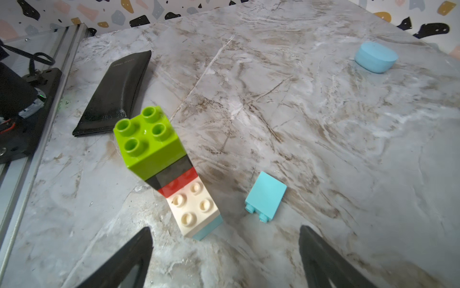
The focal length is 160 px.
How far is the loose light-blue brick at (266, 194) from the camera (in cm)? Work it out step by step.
Real span ≈ 4.1 cm
Opposite edges: (257, 213), (275, 179)
Span in the image = sqrt((275 - 257)^2 + (213 - 179)^2) = 38 px
Depth = focal length * real span / span in the image = 160 * 4.1 / 38 = 17.3 cm
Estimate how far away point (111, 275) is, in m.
0.063
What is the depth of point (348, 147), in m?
0.213
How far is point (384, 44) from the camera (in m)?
0.323
